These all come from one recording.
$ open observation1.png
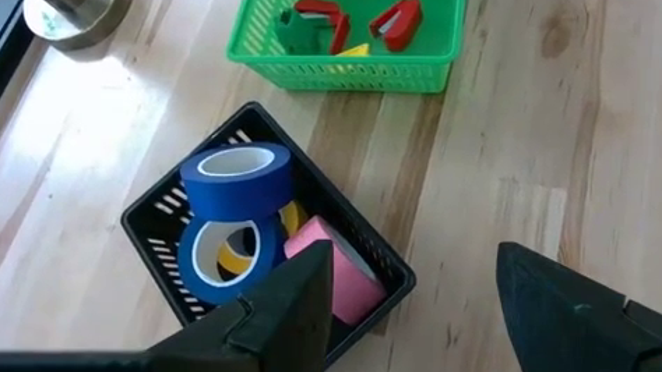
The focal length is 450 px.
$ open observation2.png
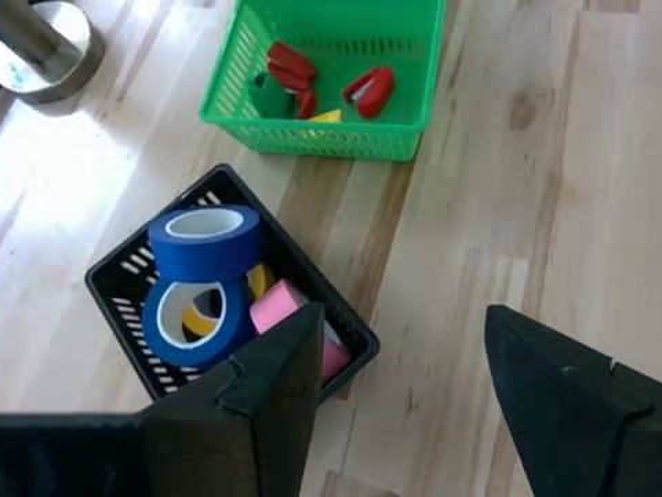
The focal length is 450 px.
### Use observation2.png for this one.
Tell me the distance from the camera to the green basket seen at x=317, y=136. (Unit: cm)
30.2 cm

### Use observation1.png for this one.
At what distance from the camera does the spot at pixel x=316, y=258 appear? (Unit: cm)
9.4 cm

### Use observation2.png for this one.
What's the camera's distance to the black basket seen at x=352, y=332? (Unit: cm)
24.7 cm

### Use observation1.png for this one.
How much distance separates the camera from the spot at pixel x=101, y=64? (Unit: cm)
43.1 cm

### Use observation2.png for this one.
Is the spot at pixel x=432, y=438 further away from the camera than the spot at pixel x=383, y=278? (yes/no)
No

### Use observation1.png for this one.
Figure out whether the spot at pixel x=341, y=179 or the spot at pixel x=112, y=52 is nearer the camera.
The spot at pixel x=341, y=179

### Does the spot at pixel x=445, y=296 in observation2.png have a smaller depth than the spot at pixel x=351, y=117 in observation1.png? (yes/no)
Yes

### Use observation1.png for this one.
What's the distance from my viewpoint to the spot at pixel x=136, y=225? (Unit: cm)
29.5 cm

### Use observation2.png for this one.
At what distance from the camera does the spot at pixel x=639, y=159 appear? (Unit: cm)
28.2 cm

